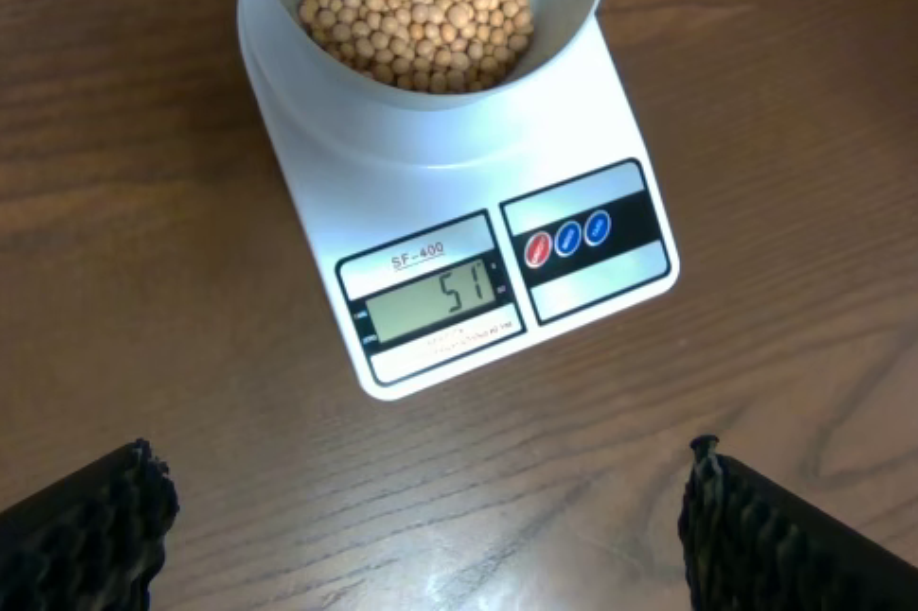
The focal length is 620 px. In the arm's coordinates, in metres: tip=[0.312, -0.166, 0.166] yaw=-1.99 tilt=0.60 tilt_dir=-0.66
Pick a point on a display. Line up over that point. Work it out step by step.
Display: pixel (451, 292)
Going straight down, the gripper lands at: (363, 399)
Error right in the image ≈ 0.034 m
Error up in the image ≈ 0.046 m
Image right, in the arm's axes = (cos(yaw), sin(yaw)) = (cos(-1.99), sin(-1.99)) = (-0.407, -0.913)
Image up, in the arm's axes = (-sin(yaw), cos(yaw)) = (0.913, -0.407)
Move = error right · image right + error up · image up = 0.034 · (-0.407, -0.913) + 0.046 · (0.913, -0.407) = (0.028, -0.050) m
New position = tip + move = (0.312, -0.166) + (0.028, -0.050) = (0.340, -0.216) m
Distance to move = √(0.028² + (-0.050)²) = 0.057 m
Lined up already (within 0.02 m)? 0.057 ≥ 0.02, so no
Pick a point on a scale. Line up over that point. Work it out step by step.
Scale: pixel (479, 207)
Going straight down, the gripper lands at: (363, 399)
Error right in the image ≈ 0.045 m
Error up in the image ≈ 0.081 m
Image right, in the arm's axes = (cos(yaw), sin(yaw)) = (cos(-1.99), sin(-1.99)) = (-0.407, -0.913)
Image up, in the arm's axes = (-sin(yaw), cos(yaw)) = (0.913, -0.407)
Move = error right · image right + error up · image up = 0.045 · (-0.407, -0.913) + 0.081 · (0.913, -0.407) = (0.056, -0.074) m
New position = tip + move = (0.312, -0.166) + (0.056, -0.074) = (0.368, -0.240) m
Distance to move = √(0.056² + (-0.074)²) = 0.093 m
Lined up already (within 0.02 m)? 0.093 ≥ 0.02, so no
